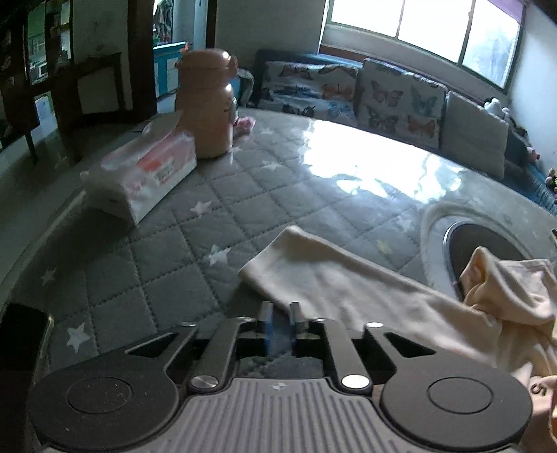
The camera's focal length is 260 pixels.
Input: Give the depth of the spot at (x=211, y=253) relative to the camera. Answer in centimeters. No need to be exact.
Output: 23 cm.
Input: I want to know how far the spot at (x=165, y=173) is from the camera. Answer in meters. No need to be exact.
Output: 0.26 m.
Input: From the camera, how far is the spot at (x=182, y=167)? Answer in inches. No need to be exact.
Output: 11 in.
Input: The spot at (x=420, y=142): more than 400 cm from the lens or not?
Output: No.
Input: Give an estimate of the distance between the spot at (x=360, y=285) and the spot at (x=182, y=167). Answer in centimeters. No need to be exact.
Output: 24 cm.
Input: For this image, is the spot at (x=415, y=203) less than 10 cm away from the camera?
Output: No.
